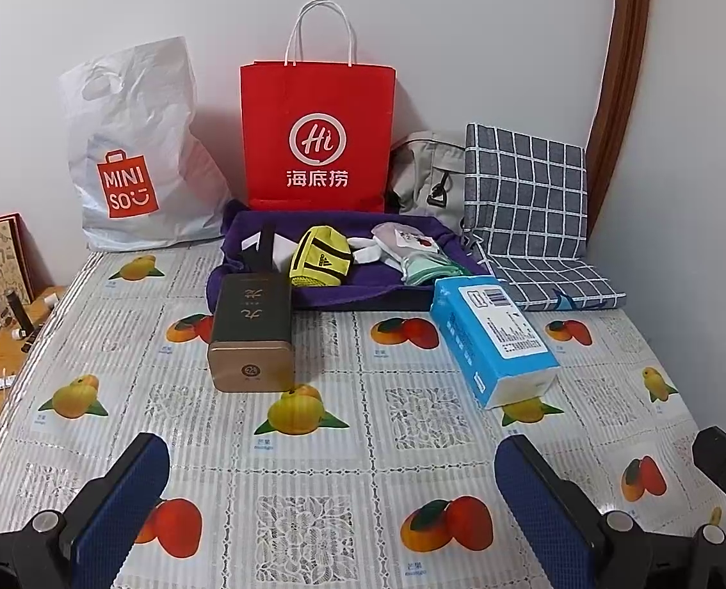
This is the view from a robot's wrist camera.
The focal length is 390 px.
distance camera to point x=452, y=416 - 38 centimeters
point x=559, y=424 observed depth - 38 centimeters
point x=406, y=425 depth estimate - 37 centimeters
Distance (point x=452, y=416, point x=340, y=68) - 49 centimeters
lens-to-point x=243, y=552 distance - 25 centimeters
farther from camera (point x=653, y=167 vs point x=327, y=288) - point x=653, y=167
